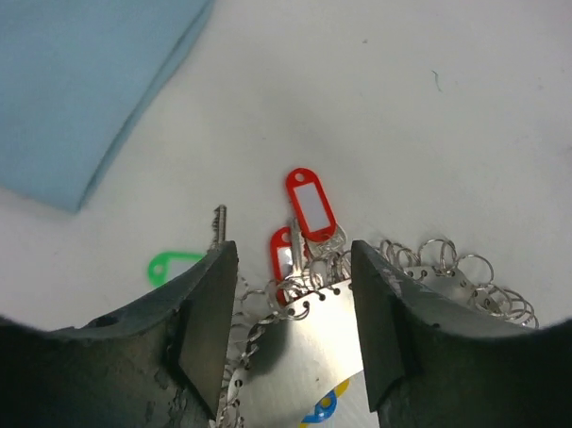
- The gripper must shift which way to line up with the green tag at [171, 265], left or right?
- left
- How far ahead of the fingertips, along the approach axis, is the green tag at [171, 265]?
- approx. 0.026 meters
